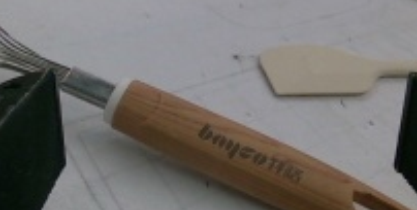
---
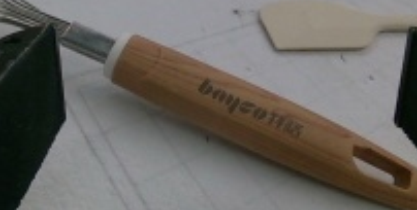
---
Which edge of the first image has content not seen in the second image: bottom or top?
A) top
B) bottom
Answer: A
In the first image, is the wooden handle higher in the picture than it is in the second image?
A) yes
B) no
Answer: B
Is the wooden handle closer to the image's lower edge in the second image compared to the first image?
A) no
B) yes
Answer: A
